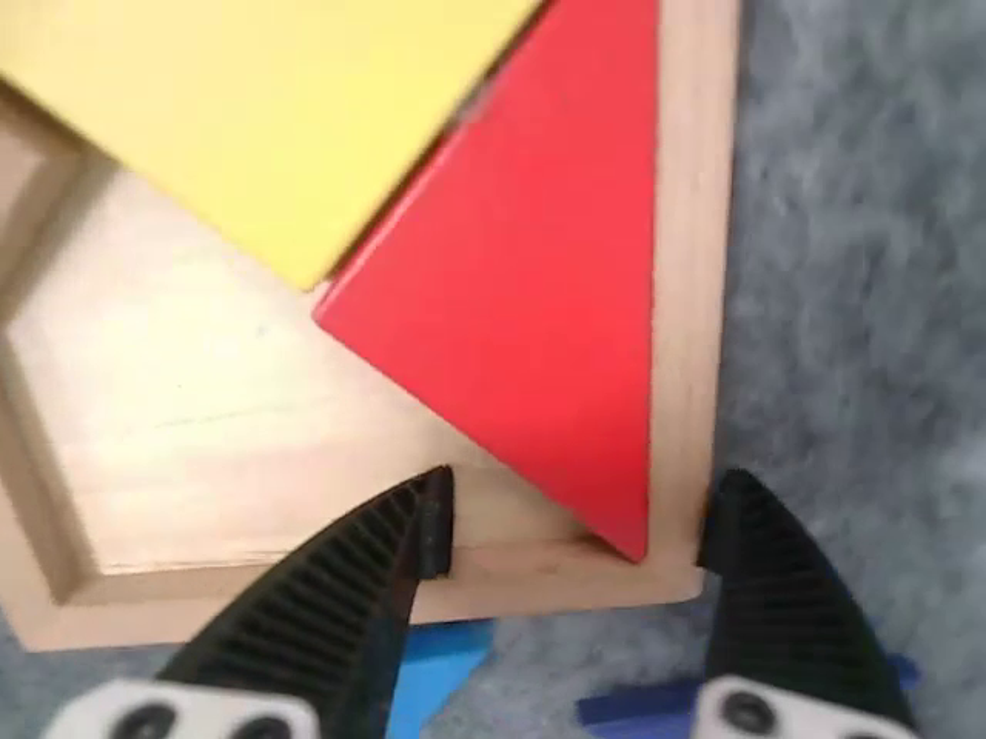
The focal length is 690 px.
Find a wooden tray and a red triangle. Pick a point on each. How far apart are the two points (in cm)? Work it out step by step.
Wooden tray: at (190, 430), depth ≈ 11.6 cm
Red triangle: at (495, 293), depth ≈ 10.1 cm
Offset across the image ≈ 5.5 cm
Depth offset = 11.6 − 10.1 = 1.5 cm
Total distance = √(offset across the image² + depth offset²) = √(5.5² + 1.5²) = 5.7 cm
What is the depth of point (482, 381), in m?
0.107
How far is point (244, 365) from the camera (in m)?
0.112
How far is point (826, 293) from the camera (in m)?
0.109
